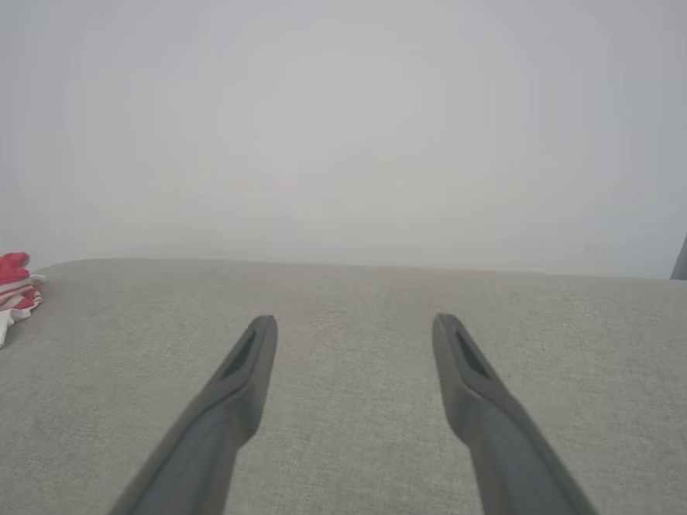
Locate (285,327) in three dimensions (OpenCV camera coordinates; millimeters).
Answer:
(-55, 66, 365)

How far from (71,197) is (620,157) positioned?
0.89 m

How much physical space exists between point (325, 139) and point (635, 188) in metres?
0.42

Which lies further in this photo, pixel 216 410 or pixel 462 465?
pixel 462 465

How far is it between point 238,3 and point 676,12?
0.51 m

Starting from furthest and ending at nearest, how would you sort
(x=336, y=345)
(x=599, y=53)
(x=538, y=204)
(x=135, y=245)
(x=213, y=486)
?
(x=135, y=245) > (x=538, y=204) > (x=599, y=53) > (x=336, y=345) > (x=213, y=486)

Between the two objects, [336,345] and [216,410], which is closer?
[216,410]

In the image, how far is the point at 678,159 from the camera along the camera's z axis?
46.2 cm

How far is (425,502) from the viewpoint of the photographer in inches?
8.58

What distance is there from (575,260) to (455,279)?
0.26 m

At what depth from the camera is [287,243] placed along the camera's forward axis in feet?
2.14

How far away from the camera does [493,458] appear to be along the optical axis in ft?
0.22

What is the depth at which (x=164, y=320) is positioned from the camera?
40.6 centimetres

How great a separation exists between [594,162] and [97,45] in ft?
2.36

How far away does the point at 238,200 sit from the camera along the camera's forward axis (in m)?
0.63

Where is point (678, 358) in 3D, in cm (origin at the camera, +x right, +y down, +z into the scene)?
(25.6, 7.7, 28.5)

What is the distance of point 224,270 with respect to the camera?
493 millimetres

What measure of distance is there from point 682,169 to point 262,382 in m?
0.60

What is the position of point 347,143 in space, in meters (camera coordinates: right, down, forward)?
(0.006, -0.162, 0.549)

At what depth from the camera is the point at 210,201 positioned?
64.8cm

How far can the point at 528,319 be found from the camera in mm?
340

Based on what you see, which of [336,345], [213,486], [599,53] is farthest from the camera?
[599,53]
